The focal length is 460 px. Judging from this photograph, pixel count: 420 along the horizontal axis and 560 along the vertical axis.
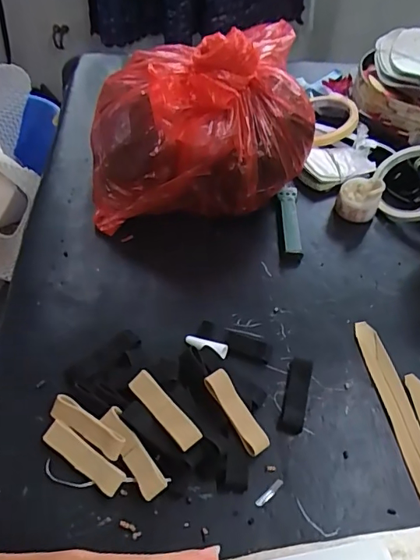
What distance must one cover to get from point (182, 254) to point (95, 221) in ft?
0.301

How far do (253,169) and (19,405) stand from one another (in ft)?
0.891

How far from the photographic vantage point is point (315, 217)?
494 mm

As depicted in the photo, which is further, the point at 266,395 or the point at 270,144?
the point at 270,144

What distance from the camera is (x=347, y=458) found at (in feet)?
1.073

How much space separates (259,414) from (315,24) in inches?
50.92

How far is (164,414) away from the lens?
31.3 centimetres

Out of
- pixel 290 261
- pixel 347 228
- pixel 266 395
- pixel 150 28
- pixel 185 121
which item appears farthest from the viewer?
pixel 150 28

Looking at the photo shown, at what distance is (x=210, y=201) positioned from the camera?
0.454 meters

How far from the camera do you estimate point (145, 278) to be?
434 millimetres

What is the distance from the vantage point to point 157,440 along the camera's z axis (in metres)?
0.309

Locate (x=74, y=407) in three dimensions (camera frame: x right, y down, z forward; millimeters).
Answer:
(-94, 88, 324)

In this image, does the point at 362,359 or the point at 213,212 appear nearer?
the point at 362,359

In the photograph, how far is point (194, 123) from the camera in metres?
0.389

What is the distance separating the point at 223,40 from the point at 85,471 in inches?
13.23

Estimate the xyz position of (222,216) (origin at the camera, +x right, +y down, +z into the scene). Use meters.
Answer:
(0.013, -0.066, 0.480)

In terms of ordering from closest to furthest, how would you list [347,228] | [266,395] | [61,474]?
[61,474] → [266,395] → [347,228]

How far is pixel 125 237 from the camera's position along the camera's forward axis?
0.456 metres

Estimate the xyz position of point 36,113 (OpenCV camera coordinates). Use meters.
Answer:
(-0.310, -0.296, 0.824)

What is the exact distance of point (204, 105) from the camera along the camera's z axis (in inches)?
15.11

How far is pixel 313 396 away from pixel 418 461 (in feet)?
0.272

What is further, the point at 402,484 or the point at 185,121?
the point at 185,121

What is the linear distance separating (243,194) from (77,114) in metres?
0.318
